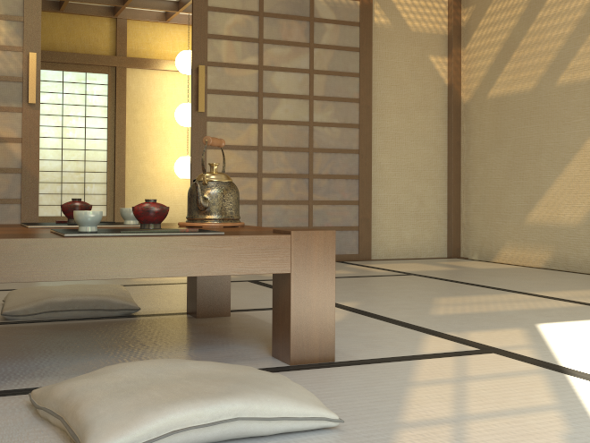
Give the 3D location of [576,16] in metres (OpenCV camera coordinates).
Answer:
(1.75, -1.28, 4.87)

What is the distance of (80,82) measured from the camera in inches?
419

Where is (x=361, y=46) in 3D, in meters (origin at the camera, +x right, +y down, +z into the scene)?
(0.47, -1.24, 5.56)

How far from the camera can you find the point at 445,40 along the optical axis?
596cm

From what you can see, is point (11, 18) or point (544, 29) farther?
point (544, 29)

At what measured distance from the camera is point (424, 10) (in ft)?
19.3

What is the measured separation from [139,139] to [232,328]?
8.70 m

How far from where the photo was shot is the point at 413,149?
231 inches

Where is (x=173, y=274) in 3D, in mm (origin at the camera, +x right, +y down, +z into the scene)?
(-297, 129, 1952)

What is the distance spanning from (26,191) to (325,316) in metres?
3.11

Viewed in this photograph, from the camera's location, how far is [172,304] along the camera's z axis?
3244mm

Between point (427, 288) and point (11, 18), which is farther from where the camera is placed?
point (11, 18)

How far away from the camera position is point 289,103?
5366 millimetres

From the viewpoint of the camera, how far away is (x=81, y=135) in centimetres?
1070

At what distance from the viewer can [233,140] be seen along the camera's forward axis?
5219 millimetres

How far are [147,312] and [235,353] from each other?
0.87 meters

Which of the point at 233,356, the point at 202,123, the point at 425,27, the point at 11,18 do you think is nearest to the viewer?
the point at 233,356

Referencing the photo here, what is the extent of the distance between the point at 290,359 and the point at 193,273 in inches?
13.8

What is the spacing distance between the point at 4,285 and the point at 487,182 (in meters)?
3.40

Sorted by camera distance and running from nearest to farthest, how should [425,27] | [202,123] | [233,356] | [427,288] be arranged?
1. [233,356]
2. [427,288]
3. [202,123]
4. [425,27]

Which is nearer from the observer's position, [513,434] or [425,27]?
[513,434]

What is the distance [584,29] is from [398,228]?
1.90m

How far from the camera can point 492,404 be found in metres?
1.71
